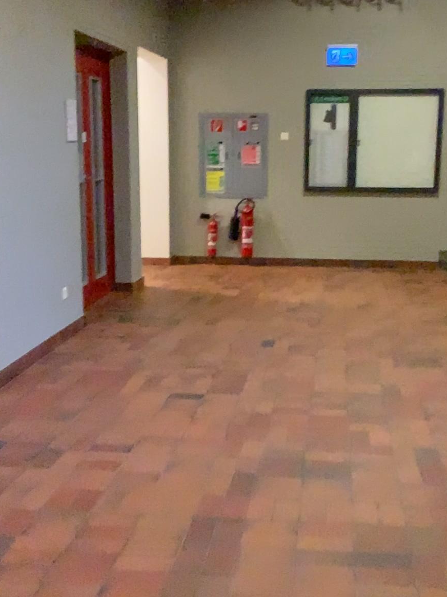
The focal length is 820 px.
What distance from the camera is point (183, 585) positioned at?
268 centimetres

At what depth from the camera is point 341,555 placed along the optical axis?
288 centimetres

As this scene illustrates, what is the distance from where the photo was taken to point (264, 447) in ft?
12.8

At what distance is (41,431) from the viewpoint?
4105mm

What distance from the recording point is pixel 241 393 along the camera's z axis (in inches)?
186

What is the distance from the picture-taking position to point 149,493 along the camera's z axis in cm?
339

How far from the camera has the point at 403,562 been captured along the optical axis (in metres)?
2.82

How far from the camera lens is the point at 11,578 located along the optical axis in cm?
274

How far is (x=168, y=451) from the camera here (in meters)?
3.85
